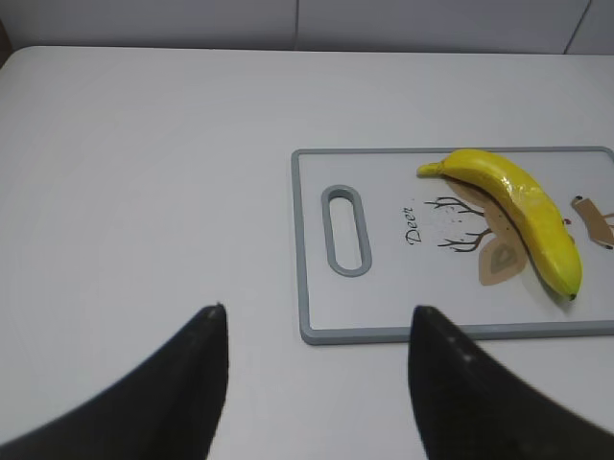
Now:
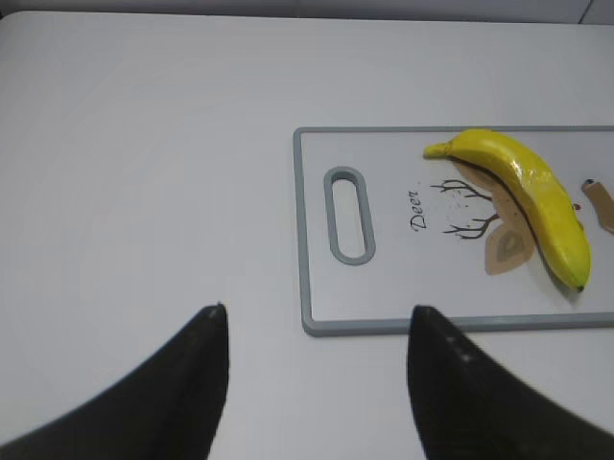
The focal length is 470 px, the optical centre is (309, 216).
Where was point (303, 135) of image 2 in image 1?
[301, 156]
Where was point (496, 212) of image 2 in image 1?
[489, 226]
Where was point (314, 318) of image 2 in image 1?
[312, 327]
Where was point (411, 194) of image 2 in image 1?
[405, 210]
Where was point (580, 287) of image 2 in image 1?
[572, 295]
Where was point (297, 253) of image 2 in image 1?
[296, 266]
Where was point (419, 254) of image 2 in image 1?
[415, 266]
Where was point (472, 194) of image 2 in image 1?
[465, 209]
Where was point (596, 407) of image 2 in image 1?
[593, 413]
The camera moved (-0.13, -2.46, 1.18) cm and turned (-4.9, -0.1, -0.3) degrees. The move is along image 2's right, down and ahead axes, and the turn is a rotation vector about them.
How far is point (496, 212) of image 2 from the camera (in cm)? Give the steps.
Match in image 1: (489, 226)
Lens distortion: small
With the camera's turn undone = (489, 226) rotated by (4.9, 0.1, 0.3) degrees = (490, 187)
Disparity in y = 187 - 212 = -25 px
Pixels from centre = 187 - 216 = -29 px
Depth = (focal length × move down - pixels from centre × move ahead) / disparity = (470 × (-2.46) - (-29) × 1.18) / (-25) = (-1156.2 - (-34.22)) / (-25) = -1121.98 / (-25) = 44.9 cm
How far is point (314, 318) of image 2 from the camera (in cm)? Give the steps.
Match in image 1: (312, 327)
Lens distortion: small
With the camera's turn undone = (312, 327) rotated by (4.9, 0.1, 0.3) degrees = (312, 285)
Disparity in y = 285 - 318 = -33 px
Pixels from centre = 285 - 216 = 69 px
Depth = (focal length × move down - pixels from centre × move ahead) / disparity = (470 × (-2.46) - 69 × 1.18) / (-33) = (-1156.2 - 81.42) / (-33) = -1237.62 / (-33) = 37.5 cm
